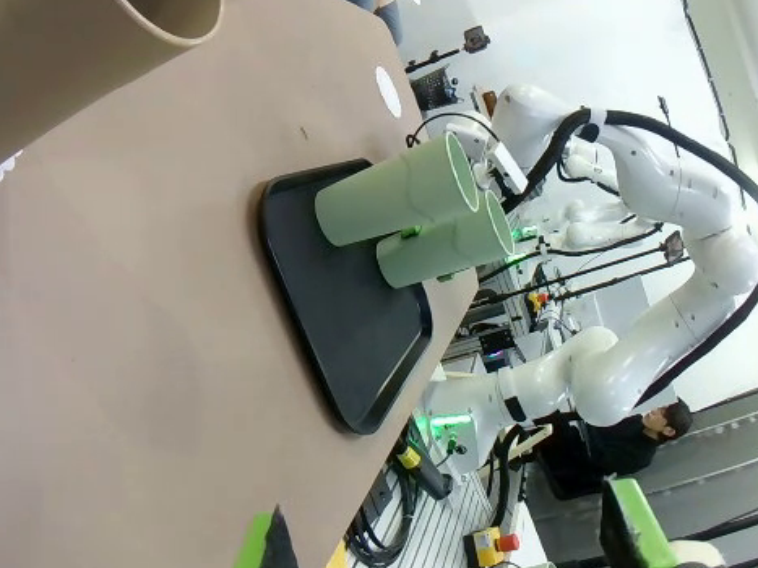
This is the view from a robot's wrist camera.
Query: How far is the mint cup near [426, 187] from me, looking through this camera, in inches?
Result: 21.5 inches
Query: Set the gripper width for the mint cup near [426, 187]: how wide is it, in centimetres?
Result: 7.0 centimetres
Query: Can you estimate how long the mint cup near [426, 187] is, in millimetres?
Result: 167 millimetres
